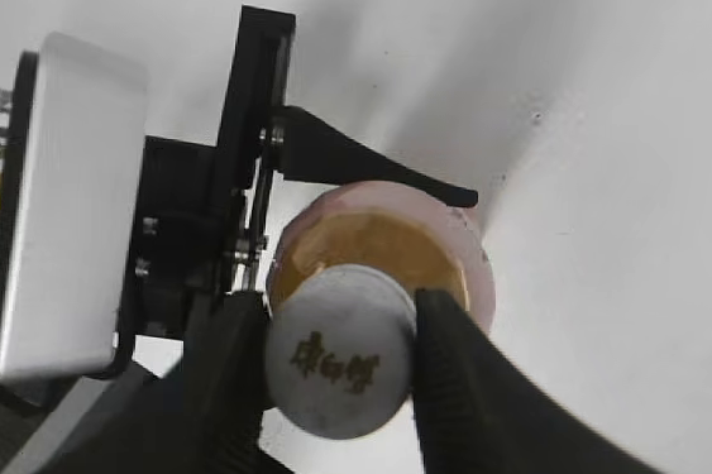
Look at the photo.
- Could you tell me the width of the white cap (mm)?
- 23 mm
